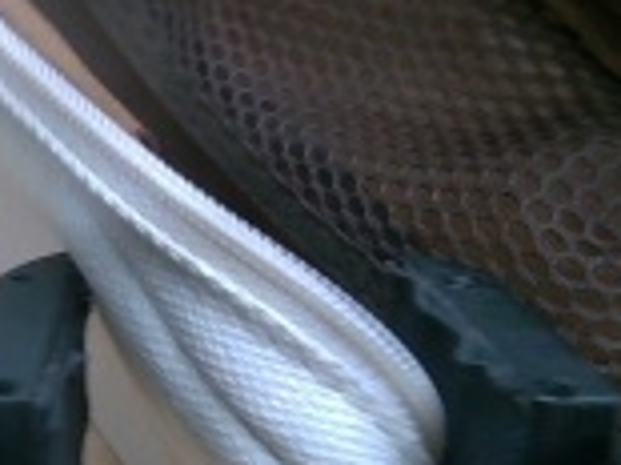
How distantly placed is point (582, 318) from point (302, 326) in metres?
0.04

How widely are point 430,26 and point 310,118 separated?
0.02 meters

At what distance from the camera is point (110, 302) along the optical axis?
0.10 metres

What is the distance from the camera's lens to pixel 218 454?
0.09m

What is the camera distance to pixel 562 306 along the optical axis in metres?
0.11

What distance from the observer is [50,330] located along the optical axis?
0.09m

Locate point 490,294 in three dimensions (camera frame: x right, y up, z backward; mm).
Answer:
(20, -7, -103)

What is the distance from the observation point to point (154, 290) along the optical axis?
94 millimetres

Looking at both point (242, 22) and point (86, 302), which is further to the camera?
point (242, 22)

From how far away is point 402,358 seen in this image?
0.303ft

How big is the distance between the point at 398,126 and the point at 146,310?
0.200ft

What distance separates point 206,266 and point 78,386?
0.72 inches

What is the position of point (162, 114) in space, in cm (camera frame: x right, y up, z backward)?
(-2.5, 2.0, -14.6)

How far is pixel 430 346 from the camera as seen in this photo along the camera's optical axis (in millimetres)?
97

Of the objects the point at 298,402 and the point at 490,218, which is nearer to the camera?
the point at 298,402

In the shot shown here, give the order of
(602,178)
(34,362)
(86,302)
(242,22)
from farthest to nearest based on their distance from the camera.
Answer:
1. (242,22)
2. (602,178)
3. (86,302)
4. (34,362)

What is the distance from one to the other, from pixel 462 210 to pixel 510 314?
0.077ft

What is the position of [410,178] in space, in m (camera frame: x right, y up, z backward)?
(0.013, 0.007, -0.128)

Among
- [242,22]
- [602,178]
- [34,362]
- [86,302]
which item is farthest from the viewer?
[242,22]

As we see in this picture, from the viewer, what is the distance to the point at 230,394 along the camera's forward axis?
0.09 metres

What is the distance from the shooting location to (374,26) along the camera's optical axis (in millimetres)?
145

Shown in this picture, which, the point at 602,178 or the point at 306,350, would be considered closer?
the point at 306,350

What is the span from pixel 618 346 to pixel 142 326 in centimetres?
5.4
